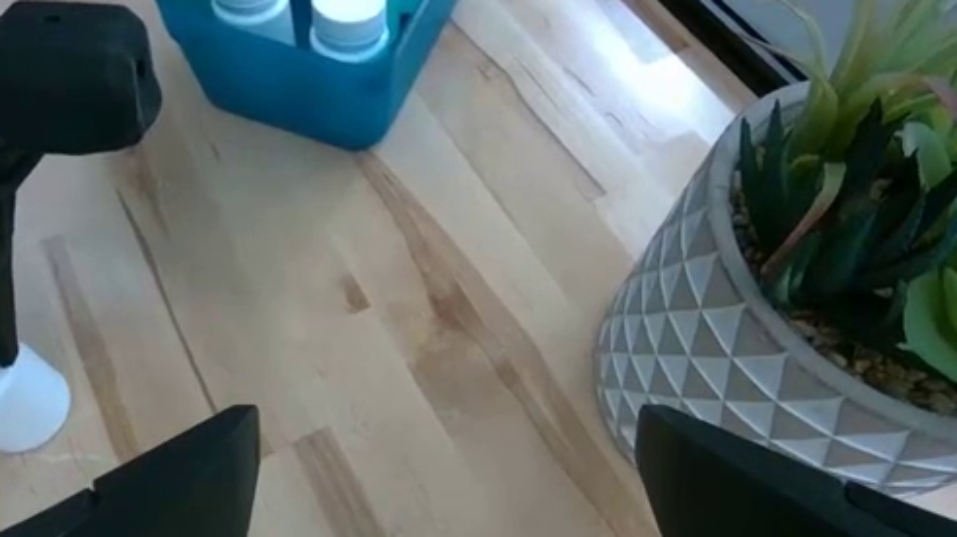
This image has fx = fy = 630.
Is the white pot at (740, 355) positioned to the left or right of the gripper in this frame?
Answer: Right.
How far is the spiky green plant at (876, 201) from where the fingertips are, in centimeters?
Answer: 12.9cm.
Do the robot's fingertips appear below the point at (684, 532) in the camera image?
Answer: No.
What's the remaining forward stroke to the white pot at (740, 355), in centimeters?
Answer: 7.3cm.
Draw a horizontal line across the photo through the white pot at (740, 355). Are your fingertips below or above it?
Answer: Below.
